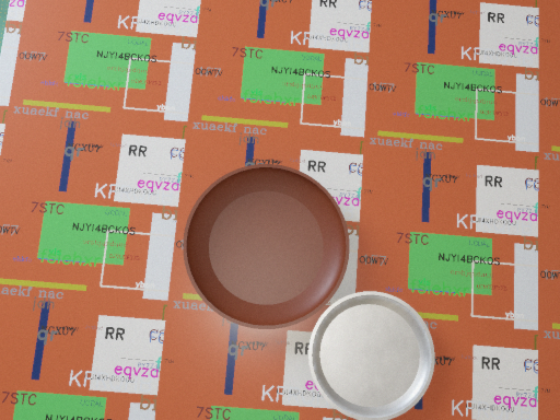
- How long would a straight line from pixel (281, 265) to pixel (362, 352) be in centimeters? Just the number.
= 15.8
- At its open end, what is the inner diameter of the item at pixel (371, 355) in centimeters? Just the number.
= 15.7
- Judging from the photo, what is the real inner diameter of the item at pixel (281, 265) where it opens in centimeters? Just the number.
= 21.2
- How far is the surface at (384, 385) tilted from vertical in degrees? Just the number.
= 90
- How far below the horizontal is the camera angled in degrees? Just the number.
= 79
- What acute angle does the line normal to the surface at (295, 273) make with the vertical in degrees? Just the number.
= 0
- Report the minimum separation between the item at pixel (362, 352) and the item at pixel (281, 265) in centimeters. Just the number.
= 0.8
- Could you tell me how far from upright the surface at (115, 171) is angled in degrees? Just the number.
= 90
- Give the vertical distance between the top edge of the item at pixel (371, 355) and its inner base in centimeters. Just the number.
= 1.3
